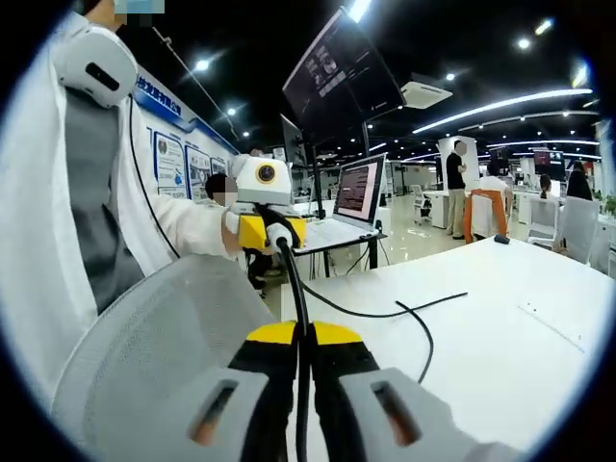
Measured in 3D, the distance from pixel (430, 175) to pixel (156, 117) is 602 centimetres.
Pixel (430, 175) sits 470 centimetres from the camera.
From the lens, pixel (446, 92) is about 204 centimetres away.
The distance from pixel (329, 352) to pixel (446, 92) is 367 centimetres.
Relative to the camera, pixel (329, 352) sits at a depth of 7 centimetres.
Measured from the camera, the closer of pixel (156, 117) and pixel (228, 342) is pixel (228, 342).
